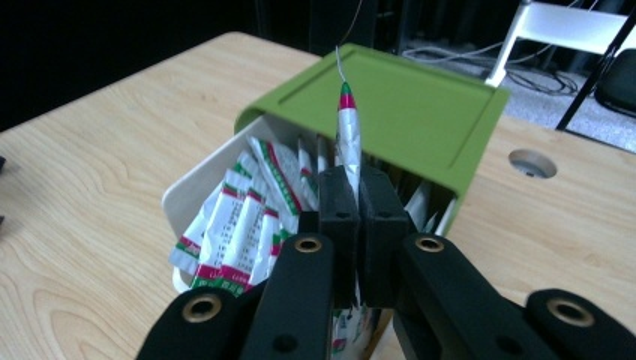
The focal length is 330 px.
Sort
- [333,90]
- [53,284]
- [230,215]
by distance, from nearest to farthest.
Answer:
[230,215]
[333,90]
[53,284]

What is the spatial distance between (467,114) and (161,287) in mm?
257

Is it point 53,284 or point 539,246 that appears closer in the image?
point 53,284

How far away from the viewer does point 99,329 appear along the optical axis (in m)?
0.23

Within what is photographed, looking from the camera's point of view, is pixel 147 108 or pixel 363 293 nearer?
pixel 363 293

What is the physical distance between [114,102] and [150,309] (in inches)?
12.66

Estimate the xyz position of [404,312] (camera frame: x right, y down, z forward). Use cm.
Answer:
(2.0, 3.1, 7.6)

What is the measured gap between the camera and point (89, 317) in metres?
0.24

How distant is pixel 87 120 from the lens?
1.354ft

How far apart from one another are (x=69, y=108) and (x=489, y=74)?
175.7cm

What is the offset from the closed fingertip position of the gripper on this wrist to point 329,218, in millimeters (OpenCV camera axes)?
(-6, 3, -34)

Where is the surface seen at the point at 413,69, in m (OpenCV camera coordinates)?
(0.075, -0.086, 0.256)

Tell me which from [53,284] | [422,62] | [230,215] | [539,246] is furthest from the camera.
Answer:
[422,62]

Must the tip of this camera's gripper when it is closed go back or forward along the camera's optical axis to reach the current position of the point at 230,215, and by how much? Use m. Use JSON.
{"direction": "forward", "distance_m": 0.087}

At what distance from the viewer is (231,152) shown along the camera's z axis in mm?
205

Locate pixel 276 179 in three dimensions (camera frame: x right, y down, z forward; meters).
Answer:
(-0.026, 0.000, 0.212)

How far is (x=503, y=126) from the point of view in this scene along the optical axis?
41.1 cm

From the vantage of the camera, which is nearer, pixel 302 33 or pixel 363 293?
pixel 363 293

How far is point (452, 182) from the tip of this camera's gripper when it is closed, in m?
0.08

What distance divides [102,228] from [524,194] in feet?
1.34

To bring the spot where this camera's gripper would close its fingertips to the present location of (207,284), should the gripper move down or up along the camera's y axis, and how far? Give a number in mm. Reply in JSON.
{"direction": "down", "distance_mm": 52}

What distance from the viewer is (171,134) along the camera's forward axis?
15.47 inches

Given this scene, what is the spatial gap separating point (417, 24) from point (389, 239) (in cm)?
217.1

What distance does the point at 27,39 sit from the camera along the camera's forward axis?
62.2 centimetres

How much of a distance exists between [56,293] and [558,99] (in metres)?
1.92

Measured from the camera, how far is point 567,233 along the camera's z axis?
29.7cm

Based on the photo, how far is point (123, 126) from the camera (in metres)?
0.40
